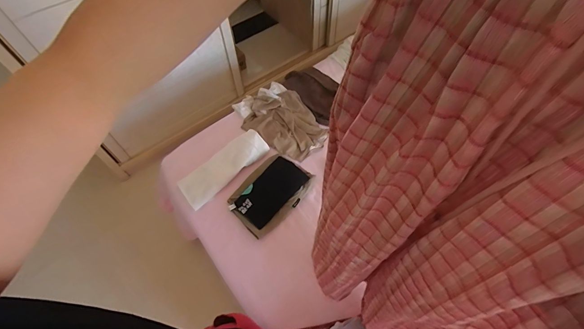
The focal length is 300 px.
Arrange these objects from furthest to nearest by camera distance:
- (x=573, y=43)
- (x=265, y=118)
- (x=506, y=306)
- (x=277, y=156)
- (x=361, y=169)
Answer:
(x=265, y=118) → (x=277, y=156) → (x=361, y=169) → (x=506, y=306) → (x=573, y=43)

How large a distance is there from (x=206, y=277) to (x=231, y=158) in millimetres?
583

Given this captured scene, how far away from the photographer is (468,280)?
1.053ft

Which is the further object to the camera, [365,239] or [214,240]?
[214,240]

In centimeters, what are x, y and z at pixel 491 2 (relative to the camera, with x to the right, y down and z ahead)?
(14.1, -11.4, 21.4)

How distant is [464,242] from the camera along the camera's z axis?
31.0cm

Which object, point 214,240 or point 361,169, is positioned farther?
point 214,240

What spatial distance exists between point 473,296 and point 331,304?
1.930 feet

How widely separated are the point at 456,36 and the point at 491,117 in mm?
71

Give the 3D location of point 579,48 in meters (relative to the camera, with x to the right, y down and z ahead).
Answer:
(0.174, -0.071, 0.183)

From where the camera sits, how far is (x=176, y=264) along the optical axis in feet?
4.544

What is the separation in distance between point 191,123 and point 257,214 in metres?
0.910

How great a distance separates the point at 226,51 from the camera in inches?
62.28

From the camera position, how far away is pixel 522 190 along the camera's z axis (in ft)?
0.793

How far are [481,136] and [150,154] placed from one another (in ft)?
5.487

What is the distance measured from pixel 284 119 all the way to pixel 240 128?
18.5cm

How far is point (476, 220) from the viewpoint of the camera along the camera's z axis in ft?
0.941

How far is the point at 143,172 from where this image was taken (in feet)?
5.403

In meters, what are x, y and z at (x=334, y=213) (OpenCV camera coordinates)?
(0.066, 0.076, 0.472)

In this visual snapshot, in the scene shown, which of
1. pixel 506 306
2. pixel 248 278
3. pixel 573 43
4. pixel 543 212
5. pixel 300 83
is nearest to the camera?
pixel 573 43

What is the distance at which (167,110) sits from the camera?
1.597 m

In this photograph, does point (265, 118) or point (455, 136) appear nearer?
point (455, 136)

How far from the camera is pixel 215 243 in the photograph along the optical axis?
0.980m
